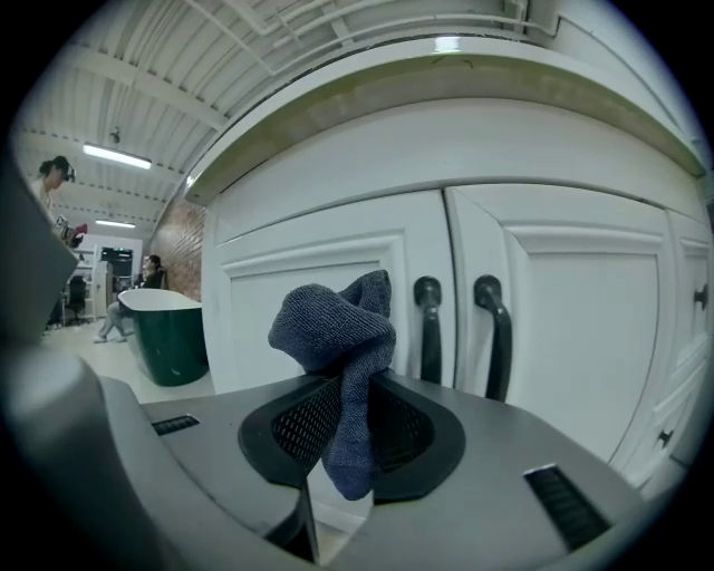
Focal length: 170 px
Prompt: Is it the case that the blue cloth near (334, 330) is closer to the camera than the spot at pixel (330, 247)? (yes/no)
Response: Yes

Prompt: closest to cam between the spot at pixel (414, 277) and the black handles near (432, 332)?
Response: The black handles near (432, 332)

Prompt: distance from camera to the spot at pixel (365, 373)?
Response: About 9.2 cm

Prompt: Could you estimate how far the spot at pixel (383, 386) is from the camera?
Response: About 7.9 cm

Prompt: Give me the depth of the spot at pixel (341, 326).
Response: About 8.8 cm

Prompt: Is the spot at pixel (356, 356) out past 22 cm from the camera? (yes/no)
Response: No

